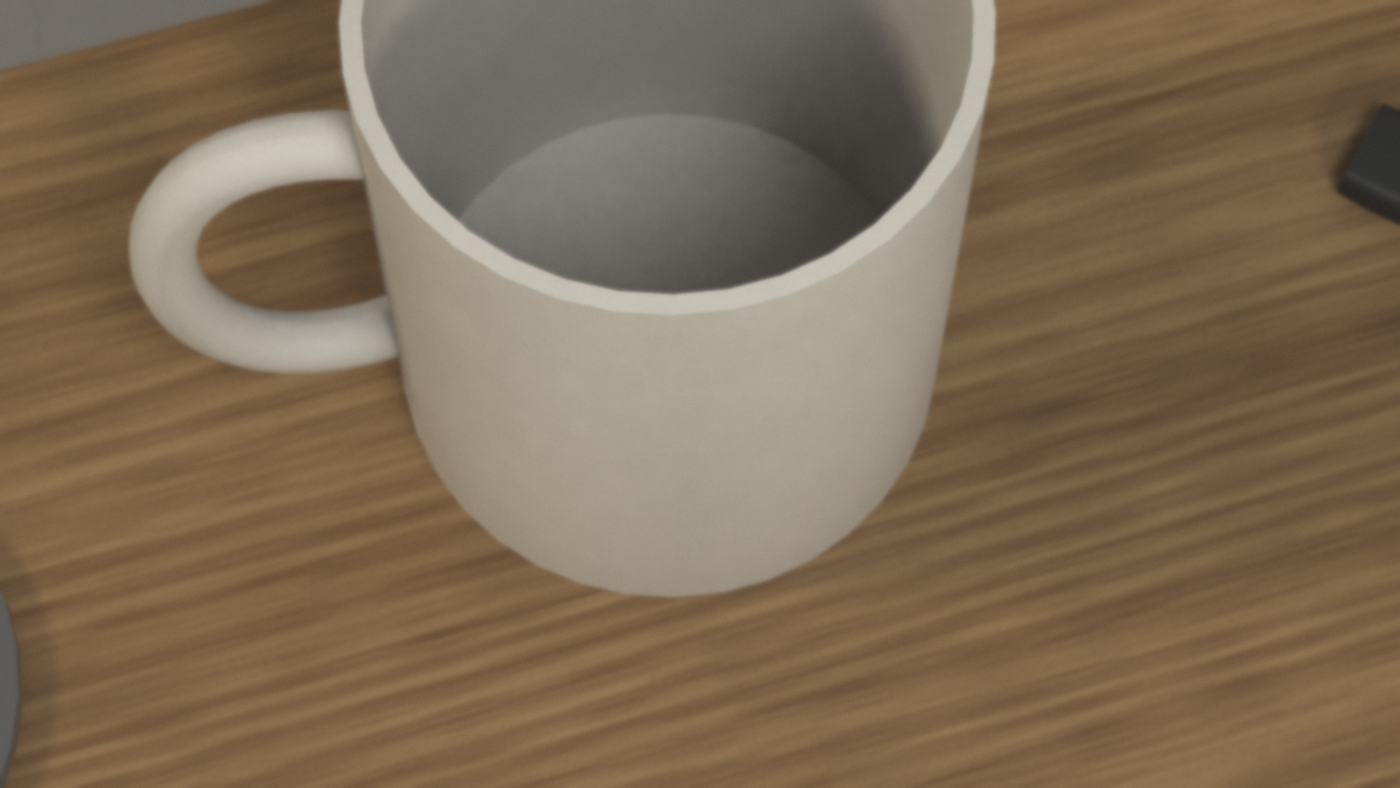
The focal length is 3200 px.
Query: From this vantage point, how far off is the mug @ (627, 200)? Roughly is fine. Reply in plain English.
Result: It's 22 in away.
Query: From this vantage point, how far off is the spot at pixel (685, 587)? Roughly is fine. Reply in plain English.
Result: It's 21 in away.
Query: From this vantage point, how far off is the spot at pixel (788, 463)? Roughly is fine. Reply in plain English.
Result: It's 19 in away.
